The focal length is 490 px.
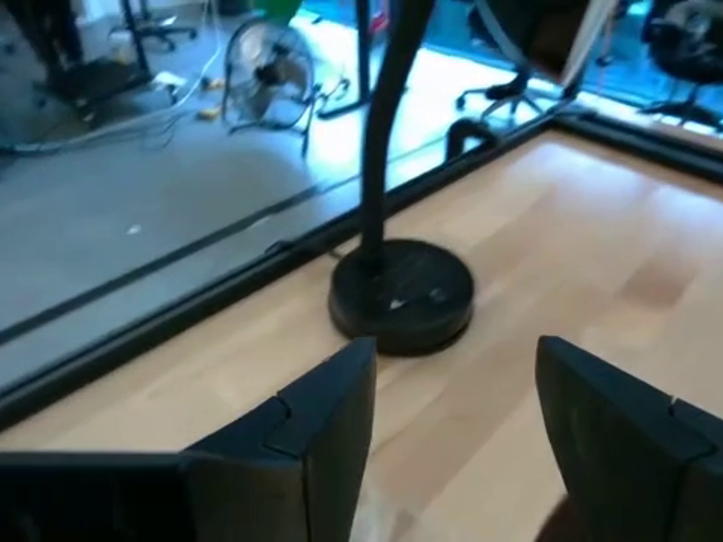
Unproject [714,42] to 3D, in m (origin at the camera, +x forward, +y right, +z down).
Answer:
(0.817, 0.635, -0.411)

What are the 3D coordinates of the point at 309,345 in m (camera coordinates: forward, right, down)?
(0.404, -0.041, 0.061)

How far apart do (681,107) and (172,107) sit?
291.3cm

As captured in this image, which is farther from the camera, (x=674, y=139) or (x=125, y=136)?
(x=125, y=136)

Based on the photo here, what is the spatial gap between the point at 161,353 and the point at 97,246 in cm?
179.2

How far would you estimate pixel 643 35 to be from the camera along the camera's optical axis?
2558mm

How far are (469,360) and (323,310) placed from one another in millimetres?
134

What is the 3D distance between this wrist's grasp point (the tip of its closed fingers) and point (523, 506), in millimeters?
242

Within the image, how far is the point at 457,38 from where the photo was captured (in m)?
3.454

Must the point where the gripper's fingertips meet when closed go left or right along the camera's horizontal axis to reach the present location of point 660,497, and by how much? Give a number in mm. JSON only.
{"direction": "right", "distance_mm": 17}

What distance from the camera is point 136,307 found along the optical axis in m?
1.678

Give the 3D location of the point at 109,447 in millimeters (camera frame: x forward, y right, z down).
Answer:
(335, -165, 117)

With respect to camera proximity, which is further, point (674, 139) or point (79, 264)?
point (79, 264)

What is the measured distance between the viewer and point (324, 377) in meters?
0.085

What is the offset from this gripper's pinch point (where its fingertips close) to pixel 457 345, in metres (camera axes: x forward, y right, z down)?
(0.292, 0.060, 0.042)

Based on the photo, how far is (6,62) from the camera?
9.627ft

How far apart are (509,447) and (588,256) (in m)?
0.250

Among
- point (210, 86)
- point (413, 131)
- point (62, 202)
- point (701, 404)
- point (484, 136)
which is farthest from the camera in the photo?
point (210, 86)

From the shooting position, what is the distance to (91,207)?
7.181 feet

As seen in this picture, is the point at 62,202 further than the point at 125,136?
No

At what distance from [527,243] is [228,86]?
2596 mm

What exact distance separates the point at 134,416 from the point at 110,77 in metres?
3.083

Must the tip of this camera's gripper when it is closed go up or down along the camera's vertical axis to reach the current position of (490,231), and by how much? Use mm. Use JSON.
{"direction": "up", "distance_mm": 64}

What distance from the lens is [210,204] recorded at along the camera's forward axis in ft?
7.243

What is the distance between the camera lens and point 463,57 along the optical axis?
3.612m

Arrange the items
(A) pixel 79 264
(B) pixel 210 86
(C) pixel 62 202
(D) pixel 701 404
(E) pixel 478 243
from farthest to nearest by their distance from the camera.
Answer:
1. (B) pixel 210 86
2. (C) pixel 62 202
3. (A) pixel 79 264
4. (E) pixel 478 243
5. (D) pixel 701 404

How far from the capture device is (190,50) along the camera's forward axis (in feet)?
12.048
